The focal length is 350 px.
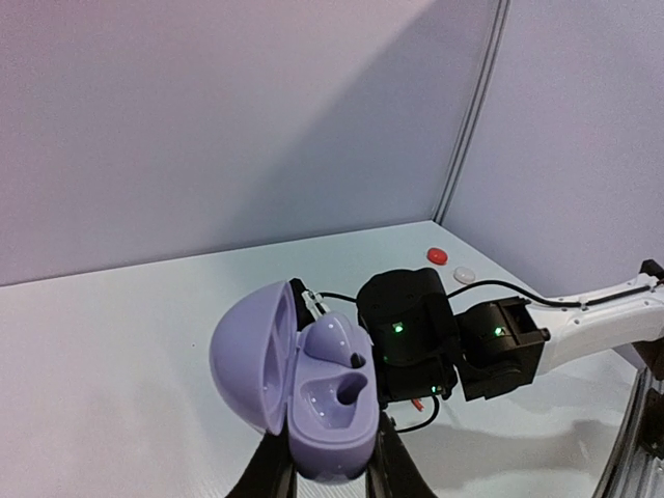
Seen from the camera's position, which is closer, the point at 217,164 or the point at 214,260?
the point at 217,164

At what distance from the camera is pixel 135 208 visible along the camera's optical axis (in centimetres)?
50.1

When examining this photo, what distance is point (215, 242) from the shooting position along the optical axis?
2.061 ft

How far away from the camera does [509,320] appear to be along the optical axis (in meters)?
0.277

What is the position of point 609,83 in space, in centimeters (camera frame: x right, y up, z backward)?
(63.8, 36.4, -57.2)

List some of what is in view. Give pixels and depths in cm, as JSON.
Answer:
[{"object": "lilac charging case", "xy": [312, 385], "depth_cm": 7.9}, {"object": "tabletop", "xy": [126, 343], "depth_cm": 40.1}, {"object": "seated lilac earbud", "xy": [334, 336], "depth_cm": 8.8}]

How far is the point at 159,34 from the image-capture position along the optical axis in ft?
1.275

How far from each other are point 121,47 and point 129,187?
0.211m

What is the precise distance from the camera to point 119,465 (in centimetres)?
26.4

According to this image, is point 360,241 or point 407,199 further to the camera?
point 407,199

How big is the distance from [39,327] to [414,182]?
2.811 feet

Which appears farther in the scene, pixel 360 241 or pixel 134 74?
pixel 360 241

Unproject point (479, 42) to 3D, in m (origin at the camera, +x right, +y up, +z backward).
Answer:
(0.390, 0.522, -0.759)

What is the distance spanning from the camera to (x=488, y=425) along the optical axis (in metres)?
0.402

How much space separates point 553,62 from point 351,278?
723 mm

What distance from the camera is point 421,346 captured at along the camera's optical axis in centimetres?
25.7

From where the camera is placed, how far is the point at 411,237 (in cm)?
86.7

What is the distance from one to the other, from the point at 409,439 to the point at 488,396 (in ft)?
0.505
